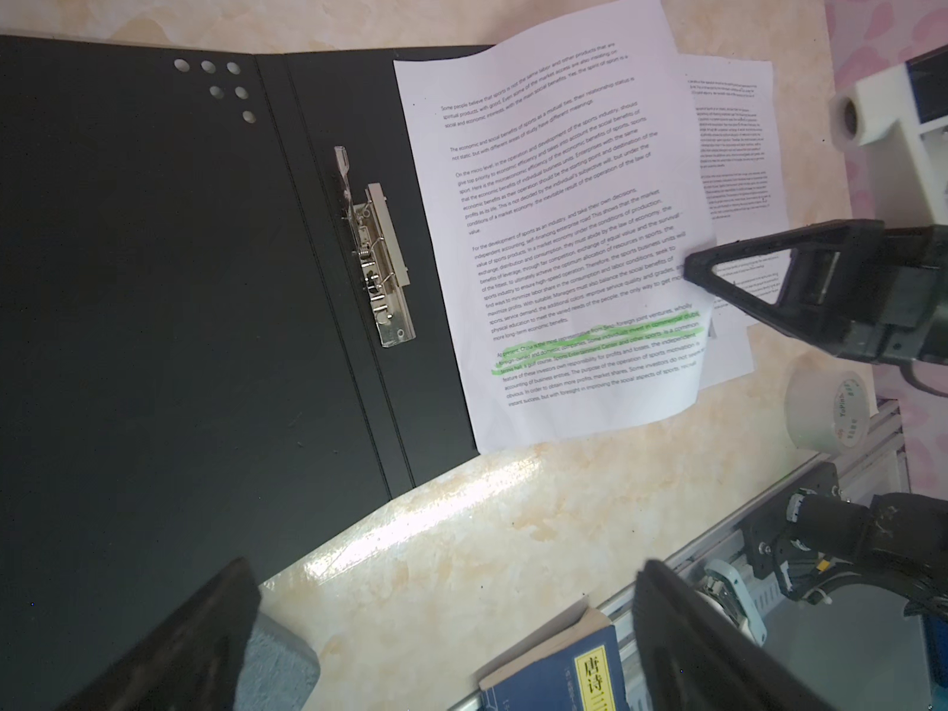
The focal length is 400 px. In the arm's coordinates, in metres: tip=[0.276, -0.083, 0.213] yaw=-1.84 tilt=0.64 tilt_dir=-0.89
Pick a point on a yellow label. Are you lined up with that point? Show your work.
Yellow label: pixel (594, 677)
Going straight down, the gripper lands at: (325, 444)
Gap right in the picture ≈ 0.226 m
Gap up in the picture ≈ -0.204 m
Picture right, in the arm's axes = (cos(yaw), sin(yaw)) = (cos(-1.84), sin(-1.84)) = (-0.266, -0.964)
Picture up, in the arm's axes = (-sin(yaw), cos(yaw)) = (0.964, -0.266)
Move = gap right * picture right + gap up * picture up = 0.226 * (-0.266, -0.964) + (-0.204) * (0.964, -0.266) = (-0.257, -0.164) m
Goal = tip + move = (0.276, -0.083) + (-0.257, -0.164) = (0.019, -0.247) m
Length of the move = sqrt((-0.257)^2 + (-0.164)^2) = 0.305 m
Lined up (within 0.02 m)? 0.305 >= 0.02, so no
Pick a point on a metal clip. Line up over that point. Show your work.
Metal clip: pixel (369, 218)
Going straight down, the gripper lands at: (325, 444)
Gap right in the picture ≈ 0.030 m
Gap up in the picture ≈ 0.155 m
Picture right, in the arm's axes = (cos(yaw), sin(yaw)) = (cos(-1.84), sin(-1.84)) = (-0.266, -0.964)
Picture up, in the arm's axes = (-sin(yaw), cos(yaw)) = (0.964, -0.266)
Move = gap right * picture right + gap up * picture up = 0.030 * (-0.266, -0.964) + 0.155 * (0.964, -0.266) = (0.141, -0.070) m
Goal = tip + move = (0.276, -0.083) + (0.141, -0.070) = (0.417, -0.153) m
Length of the move = sqrt(0.141^2 + (-0.070)^2) = 0.157 m
Lined up already (within 0.02 m)? 0.157 >= 0.02, so no
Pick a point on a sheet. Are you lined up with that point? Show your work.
Sheet: pixel (554, 124)
Going straight down, the gripper lands at: (325, 444)
Gap right in the picture ≈ 0.158 m
Gap up in the picture ≈ 0.220 m
Picture right, in the arm's axes = (cos(yaw), sin(yaw)) = (cos(-1.84), sin(-1.84)) = (-0.266, -0.964)
Picture up, in the arm's axes = (-sin(yaw), cos(yaw)) = (0.964, -0.266)
Move = gap right * picture right + gap up * picture up = 0.158 * (-0.266, -0.964) + 0.220 * (0.964, -0.266) = (0.170, -0.211) m
Goal = tip + move = (0.276, -0.083) + (0.170, -0.211) = (0.446, -0.294) m
Length of the move = sqrt(0.170^2 + (-0.211)^2) = 0.271 m
Lined up (within 0.02 m)? 0.271 >= 0.02, so no
